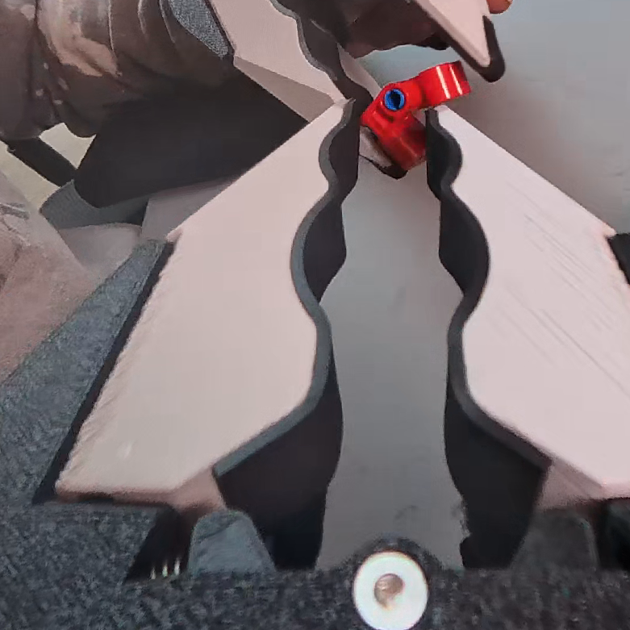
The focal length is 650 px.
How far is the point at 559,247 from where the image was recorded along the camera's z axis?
90 mm

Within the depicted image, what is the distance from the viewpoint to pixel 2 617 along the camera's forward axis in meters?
0.06

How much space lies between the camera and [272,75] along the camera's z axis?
168 mm

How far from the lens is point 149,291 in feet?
0.30

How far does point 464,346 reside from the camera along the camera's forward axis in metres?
0.08

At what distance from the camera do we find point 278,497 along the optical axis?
0.08m

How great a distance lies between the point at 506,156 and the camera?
0.11 metres

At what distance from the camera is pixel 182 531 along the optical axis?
71 mm

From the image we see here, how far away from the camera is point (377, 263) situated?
0.834 feet
